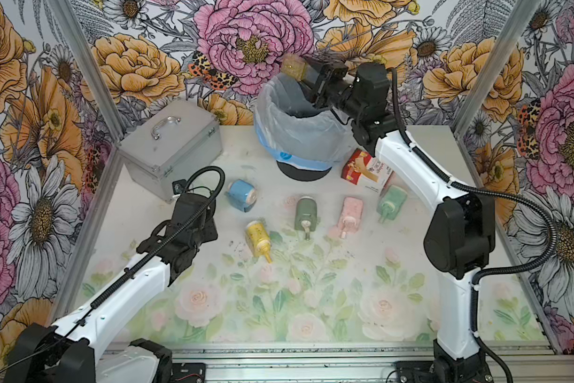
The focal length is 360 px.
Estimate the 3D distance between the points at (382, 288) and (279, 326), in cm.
27.5
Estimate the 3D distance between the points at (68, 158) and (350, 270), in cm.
81.5
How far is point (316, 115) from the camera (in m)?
0.885
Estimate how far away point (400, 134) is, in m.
0.653
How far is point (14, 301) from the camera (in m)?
0.775
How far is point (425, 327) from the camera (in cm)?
83.0
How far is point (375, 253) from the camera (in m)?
0.954
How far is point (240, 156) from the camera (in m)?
1.170
